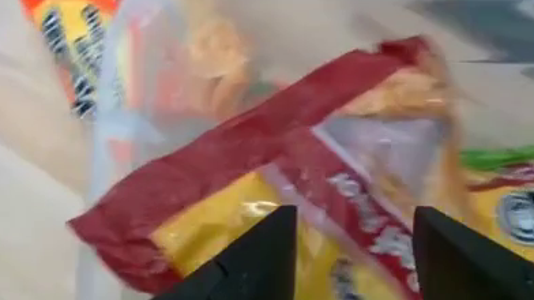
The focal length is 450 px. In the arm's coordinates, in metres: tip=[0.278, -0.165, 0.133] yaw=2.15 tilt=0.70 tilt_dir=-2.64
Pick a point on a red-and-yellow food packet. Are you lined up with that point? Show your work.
Red-and-yellow food packet: at (286, 173)
Going straight down, the gripper lands at: (351, 230)
Offset right in the image ≈ -0.017 m
Offset up in the image ≈ 0.014 m
Image right, in the arm's axes = (cos(yaw), sin(yaw)) = (cos(2.15), sin(2.15)) = (-0.547, 0.837)
Image up, in the arm's axes = (-sin(yaw), cos(yaw)) = (-0.837, -0.547)
Move = offset right × image right + offset up × image up = -0.017 × (-0.547, 0.837) + 0.014 × (-0.837, -0.547) = (-0.002, -0.022) m
Target = tip + move = (0.278, -0.165) + (-0.002, -0.022) = (0.276, -0.187) m
Distance to move = √((-0.002)² + (-0.022)²) = 0.022 m
Lined up (within 0.02 m)? 0.022 ≥ 0.02, so no
